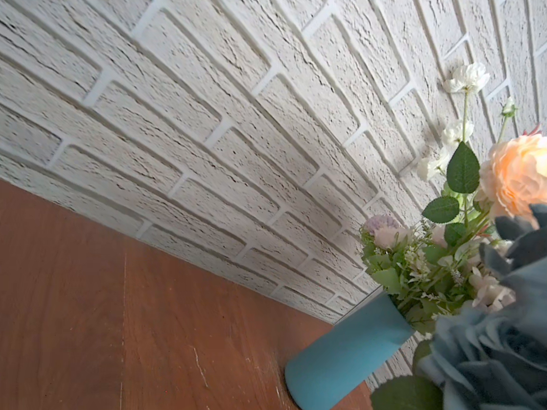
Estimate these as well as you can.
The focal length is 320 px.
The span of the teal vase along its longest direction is 0.211 meters.
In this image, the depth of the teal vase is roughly 0.488 meters.
